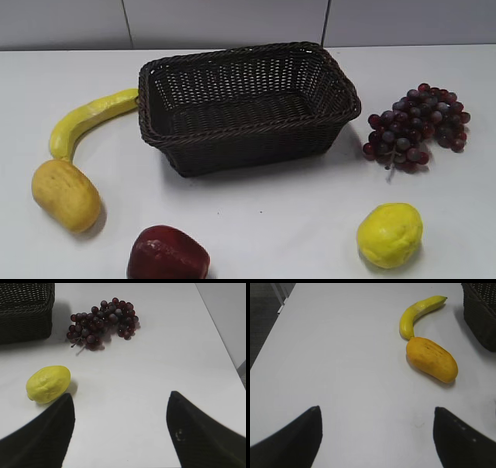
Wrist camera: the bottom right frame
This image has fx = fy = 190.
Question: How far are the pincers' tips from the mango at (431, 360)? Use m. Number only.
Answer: 0.261

